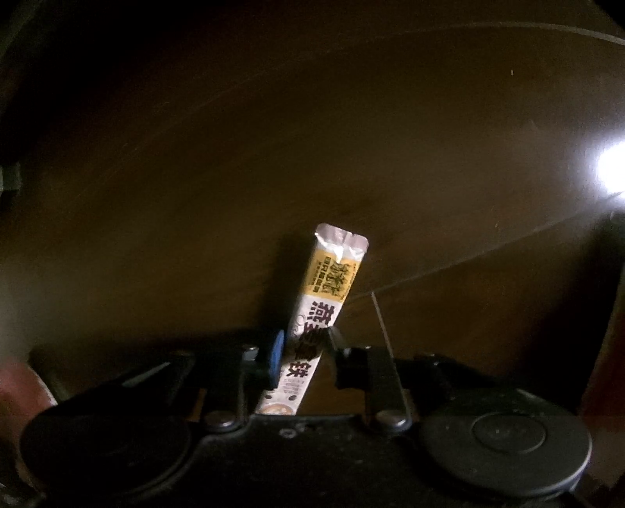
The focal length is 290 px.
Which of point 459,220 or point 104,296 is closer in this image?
point 459,220

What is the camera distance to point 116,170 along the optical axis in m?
0.160

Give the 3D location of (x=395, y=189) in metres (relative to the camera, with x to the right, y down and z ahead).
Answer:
(0.044, -0.040, 0.144)

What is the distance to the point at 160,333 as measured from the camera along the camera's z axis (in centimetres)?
17.7

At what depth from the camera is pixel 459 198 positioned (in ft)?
0.461

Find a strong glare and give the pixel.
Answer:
[611, 168]

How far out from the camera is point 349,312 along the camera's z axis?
0.521ft

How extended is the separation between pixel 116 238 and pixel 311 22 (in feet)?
0.631

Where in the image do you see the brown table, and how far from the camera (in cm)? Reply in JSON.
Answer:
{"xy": [234, 156], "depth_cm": 15.0}

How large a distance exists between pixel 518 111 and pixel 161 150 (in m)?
0.226

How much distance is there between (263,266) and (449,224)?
0.347 feet

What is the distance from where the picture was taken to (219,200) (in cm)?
15.6

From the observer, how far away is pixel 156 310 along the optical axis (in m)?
0.175

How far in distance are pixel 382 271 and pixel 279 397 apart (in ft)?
0.288

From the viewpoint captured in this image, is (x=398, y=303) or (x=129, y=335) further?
(x=129, y=335)

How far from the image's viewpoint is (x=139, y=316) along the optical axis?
0.583 ft

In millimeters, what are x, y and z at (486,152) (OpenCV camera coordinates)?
(99, -64, 133)

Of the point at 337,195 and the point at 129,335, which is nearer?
the point at 337,195

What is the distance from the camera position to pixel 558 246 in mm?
136
